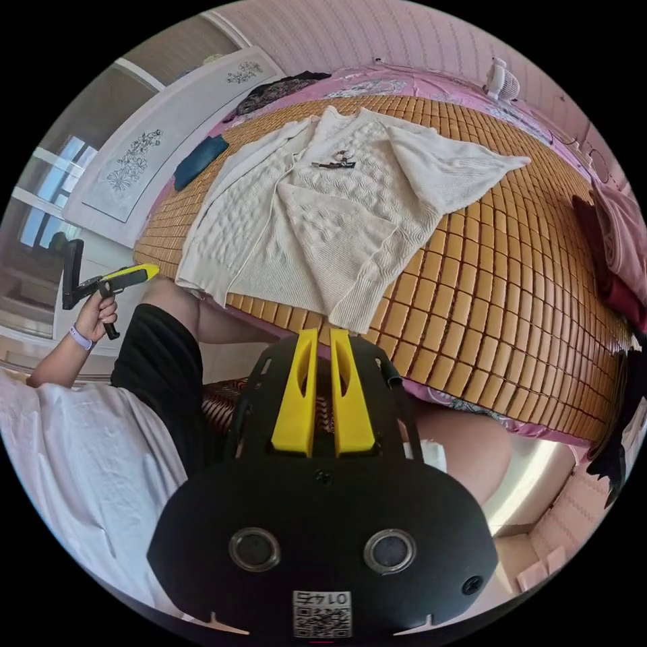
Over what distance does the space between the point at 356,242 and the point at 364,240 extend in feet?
0.037

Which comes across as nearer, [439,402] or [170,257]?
[439,402]

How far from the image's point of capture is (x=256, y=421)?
2.50 inches

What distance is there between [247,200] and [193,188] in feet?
1.276

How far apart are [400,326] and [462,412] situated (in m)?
0.132

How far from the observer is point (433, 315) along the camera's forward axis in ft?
0.592

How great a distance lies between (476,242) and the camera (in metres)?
0.172

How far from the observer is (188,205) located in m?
0.402

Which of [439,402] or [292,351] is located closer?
[292,351]

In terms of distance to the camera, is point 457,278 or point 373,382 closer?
point 373,382

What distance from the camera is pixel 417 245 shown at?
193 millimetres

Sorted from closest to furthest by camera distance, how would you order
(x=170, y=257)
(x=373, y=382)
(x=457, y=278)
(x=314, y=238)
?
(x=373, y=382)
(x=457, y=278)
(x=314, y=238)
(x=170, y=257)

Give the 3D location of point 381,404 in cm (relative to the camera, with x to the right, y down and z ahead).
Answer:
(2.2, 3.0, 7.0)

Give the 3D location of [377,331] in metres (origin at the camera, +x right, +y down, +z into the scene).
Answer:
(0.056, 0.002, 0.197)

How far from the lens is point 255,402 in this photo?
71mm

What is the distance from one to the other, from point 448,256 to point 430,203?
79 mm

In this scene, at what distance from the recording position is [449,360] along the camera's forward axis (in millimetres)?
170

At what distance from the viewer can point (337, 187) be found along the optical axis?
0.761 feet

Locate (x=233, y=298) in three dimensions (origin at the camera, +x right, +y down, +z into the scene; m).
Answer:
(-0.141, -0.048, 0.270)

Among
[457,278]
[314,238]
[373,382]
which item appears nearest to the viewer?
[373,382]

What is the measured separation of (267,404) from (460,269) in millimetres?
230

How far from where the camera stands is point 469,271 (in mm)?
172

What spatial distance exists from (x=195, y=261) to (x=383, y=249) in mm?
329
